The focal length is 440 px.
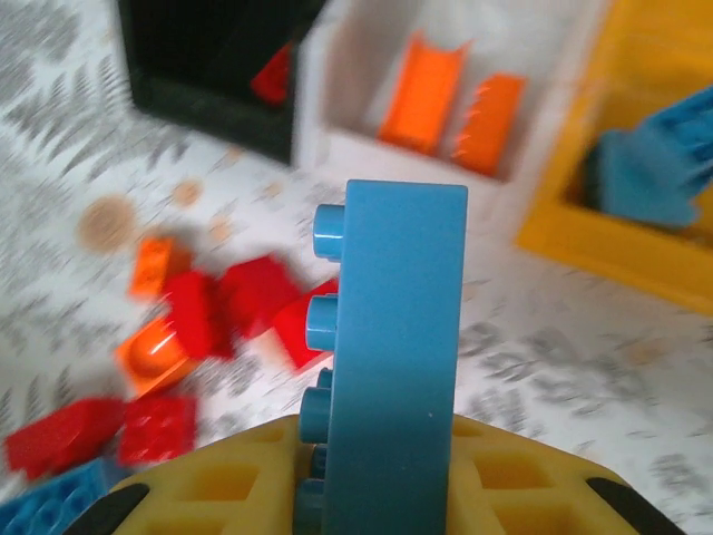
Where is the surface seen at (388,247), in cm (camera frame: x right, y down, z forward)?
(0.4, -0.3, 6.8)

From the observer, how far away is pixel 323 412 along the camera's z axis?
72 mm

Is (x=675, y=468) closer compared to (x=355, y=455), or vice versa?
(x=355, y=455)

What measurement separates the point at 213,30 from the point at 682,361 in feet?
1.14

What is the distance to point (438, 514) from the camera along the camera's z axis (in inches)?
2.58

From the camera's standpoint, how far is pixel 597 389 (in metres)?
0.21

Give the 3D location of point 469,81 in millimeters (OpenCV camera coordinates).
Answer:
(70, -118, 275)

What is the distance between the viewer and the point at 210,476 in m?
0.07

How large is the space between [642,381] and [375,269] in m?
0.21

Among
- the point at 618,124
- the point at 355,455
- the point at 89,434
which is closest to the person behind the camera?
the point at 355,455

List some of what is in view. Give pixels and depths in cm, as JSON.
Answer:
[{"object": "blue brick", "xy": [401, 334], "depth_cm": 6.7}]

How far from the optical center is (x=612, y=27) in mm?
181

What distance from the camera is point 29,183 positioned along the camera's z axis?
301 mm

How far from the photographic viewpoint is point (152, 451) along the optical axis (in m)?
0.21

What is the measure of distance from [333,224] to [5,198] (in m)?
0.34

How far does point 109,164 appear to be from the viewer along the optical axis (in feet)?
0.97

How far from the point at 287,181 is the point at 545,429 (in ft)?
0.66

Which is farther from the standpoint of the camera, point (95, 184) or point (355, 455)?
point (95, 184)
